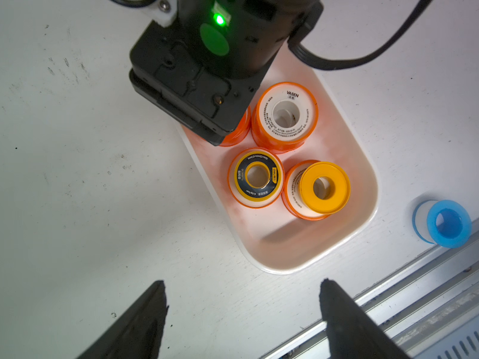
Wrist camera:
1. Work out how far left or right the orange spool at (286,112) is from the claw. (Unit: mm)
44 millimetres to the right
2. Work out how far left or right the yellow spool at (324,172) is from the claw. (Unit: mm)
84 millimetres to the right
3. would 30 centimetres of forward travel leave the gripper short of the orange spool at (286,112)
No
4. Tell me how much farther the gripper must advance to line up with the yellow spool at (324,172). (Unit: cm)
Approx. 14.6 centimetres
